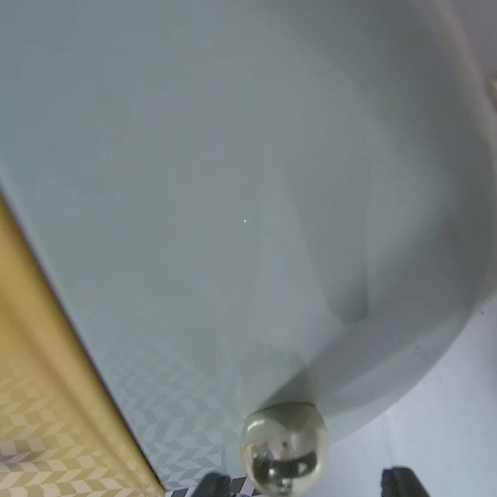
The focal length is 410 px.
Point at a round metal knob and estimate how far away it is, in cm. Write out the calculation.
Position in the image: (284, 430)
Endpoints: (241, 450), (328, 450)
Span in pixels = 328 − 241 = 87 px
True span ≈ 2.1 cm
Depth = focal length × true span / span in pixels = 410 × 2.1 / 87 = 9.9 cm
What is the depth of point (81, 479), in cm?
11.9
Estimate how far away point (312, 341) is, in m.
0.081
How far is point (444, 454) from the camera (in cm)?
12.7
